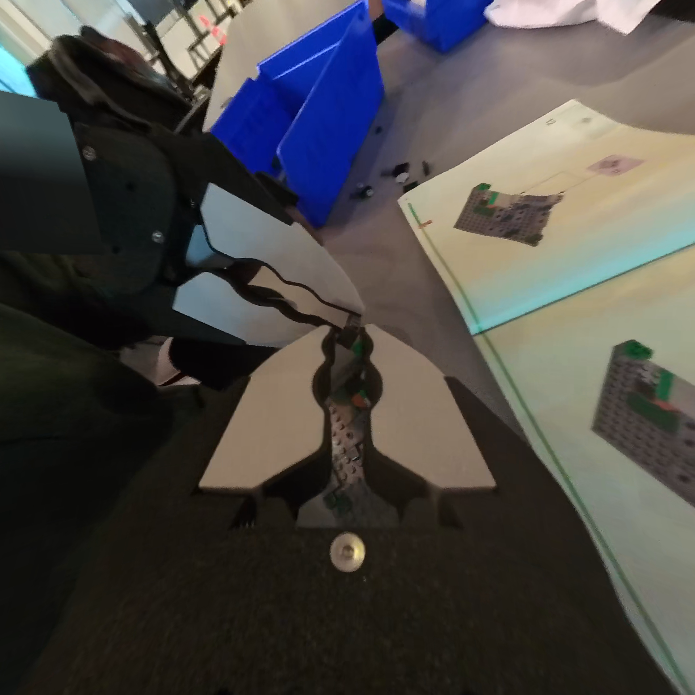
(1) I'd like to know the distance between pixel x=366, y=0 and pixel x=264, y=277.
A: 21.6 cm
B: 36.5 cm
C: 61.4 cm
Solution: B: 36.5 cm
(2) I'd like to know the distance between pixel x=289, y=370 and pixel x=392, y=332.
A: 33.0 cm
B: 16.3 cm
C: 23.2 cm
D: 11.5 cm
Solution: B: 16.3 cm
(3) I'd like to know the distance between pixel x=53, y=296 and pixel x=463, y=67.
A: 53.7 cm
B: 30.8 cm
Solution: A: 53.7 cm
